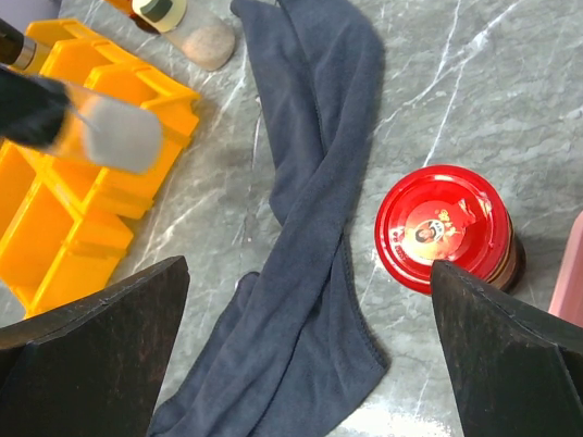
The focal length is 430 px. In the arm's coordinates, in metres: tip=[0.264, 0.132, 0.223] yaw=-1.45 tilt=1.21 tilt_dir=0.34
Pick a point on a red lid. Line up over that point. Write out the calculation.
Red lid: pixel (442, 213)
Where the gripper would land: (457, 305)
Offset right in the image ≈ 0.028 m (measured in the arm's xy plane; from this camera angle, the point appears left of the landing spot)
Offset up in the image ≈ 0.035 m
Image right, in the arm's axes = (cos(yaw), sin(yaw)) = (cos(-1.45), sin(-1.45)) = (0.121, -0.993)
Image up, in the arm's axes = (-sin(yaw), cos(yaw)) = (0.993, 0.121)
Move = offset right × image right + offset up × image up = 0.028 × (0.121, -0.993) + 0.035 × (0.993, 0.121) = (0.038, -0.024) m
New position = tip + move = (0.264, 0.132) + (0.038, -0.024) = (0.302, 0.108) m
Distance to move = √(0.038² + (-0.024)²) = 0.045 m
Lined up to begin with (within 0.02 m)? 0.045 ≥ 0.02, so no
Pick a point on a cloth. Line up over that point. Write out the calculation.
Cloth: pixel (289, 360)
Where the gripper would land: (457, 305)
Offset right in the image ≈ -0.145 m
Offset up in the image ≈ -0.043 m
Image right, in the arm's axes = (cos(yaw), sin(yaw)) = (cos(-1.45), sin(-1.45)) = (0.121, -0.993)
Image up, in the arm's axes = (-sin(yaw), cos(yaw)) = (0.993, 0.121)
Move = offset right × image right + offset up × image up = -0.145 × (0.121, -0.993) + (-0.043) × (0.993, 0.121) = (-0.060, 0.139) m
New position = tip + move = (0.264, 0.132) + (-0.060, 0.139) = (0.204, 0.271) m
Distance to move = √((-0.060)² + 0.139²) = 0.151 m
Lined up to begin with (within 0.02 m)? 0.151 ≥ 0.02, so no
